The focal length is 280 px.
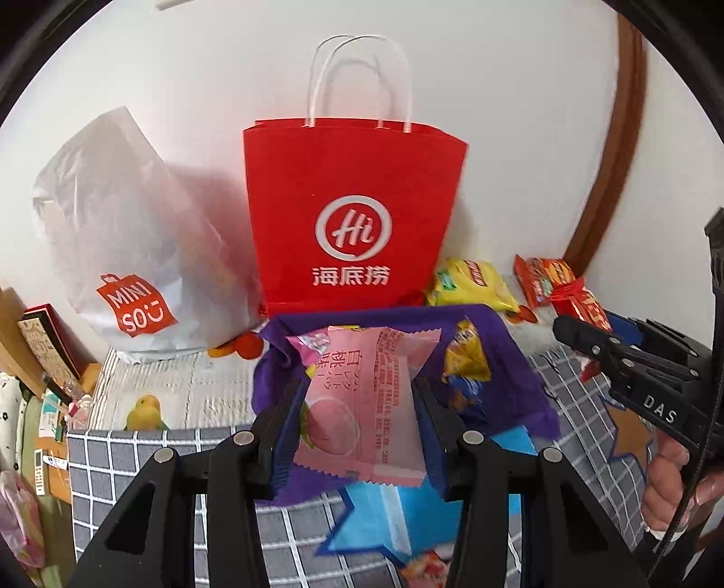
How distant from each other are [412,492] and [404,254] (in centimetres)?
26.1

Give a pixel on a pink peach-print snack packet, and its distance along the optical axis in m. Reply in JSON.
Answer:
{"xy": [369, 407], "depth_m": 0.098}

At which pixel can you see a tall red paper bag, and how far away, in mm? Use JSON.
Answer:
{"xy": [353, 217], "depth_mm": 289}

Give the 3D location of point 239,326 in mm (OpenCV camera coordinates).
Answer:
(-162, 16, 357)

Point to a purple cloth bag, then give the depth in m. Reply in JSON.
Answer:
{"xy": [512, 344], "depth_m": 0.359}

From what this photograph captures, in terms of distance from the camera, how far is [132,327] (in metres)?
0.260

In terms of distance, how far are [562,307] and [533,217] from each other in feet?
1.416

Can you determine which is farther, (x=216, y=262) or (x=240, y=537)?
(x=216, y=262)

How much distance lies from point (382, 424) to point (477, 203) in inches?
17.58

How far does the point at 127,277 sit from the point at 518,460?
0.336 m

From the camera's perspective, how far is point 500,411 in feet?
1.002

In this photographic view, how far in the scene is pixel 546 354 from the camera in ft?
1.234

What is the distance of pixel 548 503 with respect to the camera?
0.045 metres

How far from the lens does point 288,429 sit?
0.278ft

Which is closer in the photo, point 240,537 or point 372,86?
point 240,537

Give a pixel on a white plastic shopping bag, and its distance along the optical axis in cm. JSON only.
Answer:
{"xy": [127, 235], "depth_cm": 18.3}

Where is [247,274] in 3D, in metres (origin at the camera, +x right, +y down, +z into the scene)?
(-0.153, -0.056, 0.363)

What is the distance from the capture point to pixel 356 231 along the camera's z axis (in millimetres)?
302

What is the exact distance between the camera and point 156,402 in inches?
10.82

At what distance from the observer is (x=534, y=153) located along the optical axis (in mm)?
359

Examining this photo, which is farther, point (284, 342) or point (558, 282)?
point (558, 282)
